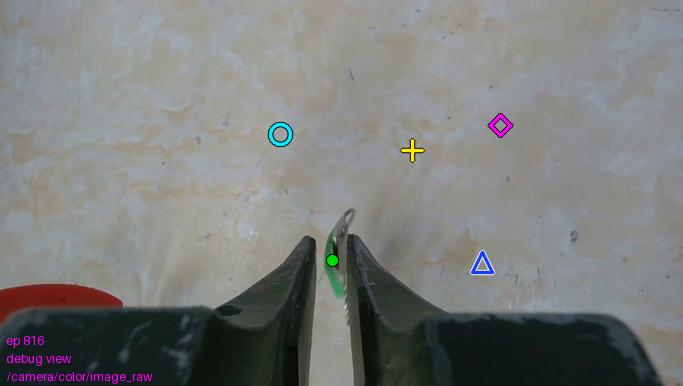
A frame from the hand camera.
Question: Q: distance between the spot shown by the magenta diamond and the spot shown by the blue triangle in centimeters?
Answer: About 7.8 cm, straight-line.

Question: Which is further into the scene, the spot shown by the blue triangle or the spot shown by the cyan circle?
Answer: The spot shown by the cyan circle is the more distant one.

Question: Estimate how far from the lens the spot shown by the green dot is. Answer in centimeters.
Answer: Estimated at 21.3 cm.

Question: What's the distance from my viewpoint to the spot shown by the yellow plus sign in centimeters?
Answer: I'd say 20.8 cm.

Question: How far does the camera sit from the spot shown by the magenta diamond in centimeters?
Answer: Its depth is about 19.7 cm.

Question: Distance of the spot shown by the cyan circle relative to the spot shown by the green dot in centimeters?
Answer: Approximately 8.9 cm.

